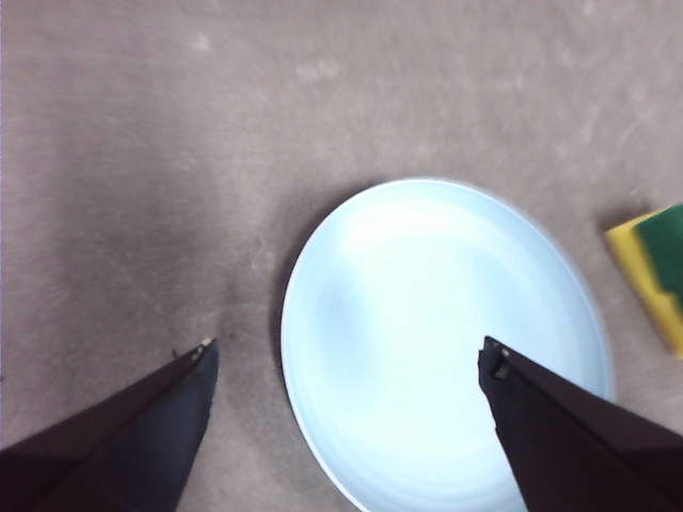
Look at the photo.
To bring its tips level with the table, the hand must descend 134 mm.
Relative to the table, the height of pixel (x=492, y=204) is 16 mm.
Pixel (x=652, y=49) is 0 mm above the table.
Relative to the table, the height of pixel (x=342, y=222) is 17 mm.
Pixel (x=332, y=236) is 17 mm above the table.
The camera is 260 mm above the table.
